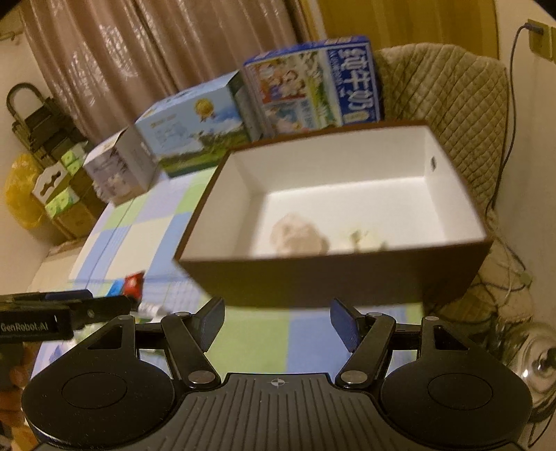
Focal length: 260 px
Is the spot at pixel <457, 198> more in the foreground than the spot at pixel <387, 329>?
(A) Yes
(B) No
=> (B) No
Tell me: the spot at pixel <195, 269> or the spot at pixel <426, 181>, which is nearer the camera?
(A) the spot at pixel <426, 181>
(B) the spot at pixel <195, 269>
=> (B) the spot at pixel <195, 269>
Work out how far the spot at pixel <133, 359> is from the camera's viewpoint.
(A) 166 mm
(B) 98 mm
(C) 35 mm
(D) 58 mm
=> (D) 58 mm
